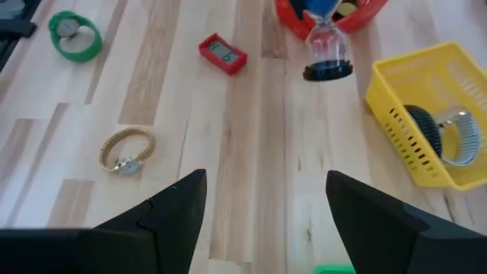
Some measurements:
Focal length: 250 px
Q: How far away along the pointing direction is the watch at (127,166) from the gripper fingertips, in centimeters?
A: 14.9 centimeters
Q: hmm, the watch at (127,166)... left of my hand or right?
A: left
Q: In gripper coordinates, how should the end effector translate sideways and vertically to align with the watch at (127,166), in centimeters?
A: 14.0 centimeters to the left, 6.9 centimeters down
